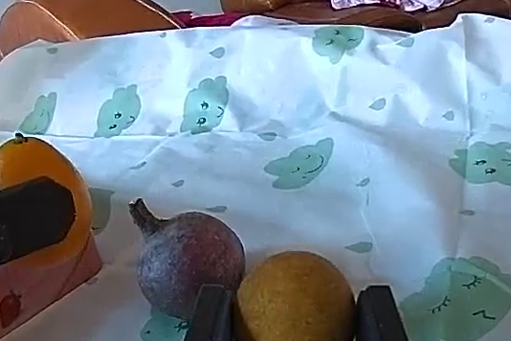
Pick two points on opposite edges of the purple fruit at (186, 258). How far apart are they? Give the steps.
Actual span: about 4.7 cm
Endpoints: (137, 265), (245, 250)
Span in pixels = sqrt((245 - 137)^2 + (265 - 250)^2) = 109 px
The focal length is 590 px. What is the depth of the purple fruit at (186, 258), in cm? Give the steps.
Distance = focal length * actual span / span in pixels = 590 * 4.7 / 109 = 25.4 cm
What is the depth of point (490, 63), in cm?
42.1
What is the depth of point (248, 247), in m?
0.307
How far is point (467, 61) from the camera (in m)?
0.424
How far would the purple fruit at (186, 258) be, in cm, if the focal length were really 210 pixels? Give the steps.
Distance = focal length * actual span / span in pixels = 210 * 4.7 / 109 = 9.1 cm
